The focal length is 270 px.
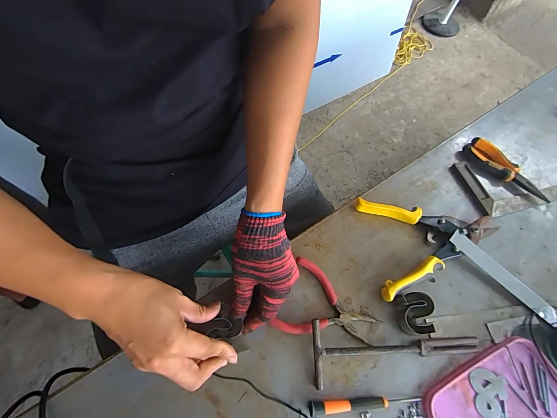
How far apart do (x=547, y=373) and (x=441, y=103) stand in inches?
69.61

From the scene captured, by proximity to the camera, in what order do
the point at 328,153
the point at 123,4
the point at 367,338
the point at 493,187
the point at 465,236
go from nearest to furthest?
the point at 123,4, the point at 367,338, the point at 465,236, the point at 493,187, the point at 328,153

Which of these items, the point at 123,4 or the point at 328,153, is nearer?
the point at 123,4

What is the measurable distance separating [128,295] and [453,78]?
2.25 meters

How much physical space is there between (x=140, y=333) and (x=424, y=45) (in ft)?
7.86

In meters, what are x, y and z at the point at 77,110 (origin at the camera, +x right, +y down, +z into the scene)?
(-0.183, -0.090, 0.243)

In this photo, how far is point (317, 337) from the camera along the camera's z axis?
1.186 ft

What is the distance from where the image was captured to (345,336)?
0.38 meters

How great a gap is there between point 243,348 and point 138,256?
21.3 centimetres

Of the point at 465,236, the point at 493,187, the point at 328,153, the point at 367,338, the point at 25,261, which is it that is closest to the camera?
the point at 25,261

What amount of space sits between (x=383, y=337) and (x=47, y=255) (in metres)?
0.41

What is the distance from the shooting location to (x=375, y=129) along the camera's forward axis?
5.167ft

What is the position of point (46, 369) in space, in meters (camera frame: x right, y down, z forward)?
(-0.814, 0.558, 0.981)

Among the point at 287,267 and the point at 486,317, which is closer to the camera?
the point at 287,267

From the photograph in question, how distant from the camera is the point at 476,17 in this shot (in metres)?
2.04

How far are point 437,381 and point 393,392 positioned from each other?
0.210 feet

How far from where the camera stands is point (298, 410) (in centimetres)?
34.4

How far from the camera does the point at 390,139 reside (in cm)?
153.8

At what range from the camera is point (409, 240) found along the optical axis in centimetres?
45.6

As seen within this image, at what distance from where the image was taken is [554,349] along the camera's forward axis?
391 millimetres

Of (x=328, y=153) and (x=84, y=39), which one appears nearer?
(x=84, y=39)

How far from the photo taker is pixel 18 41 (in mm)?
177

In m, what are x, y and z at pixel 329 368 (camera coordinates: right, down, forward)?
(0.065, 0.205, 0.366)
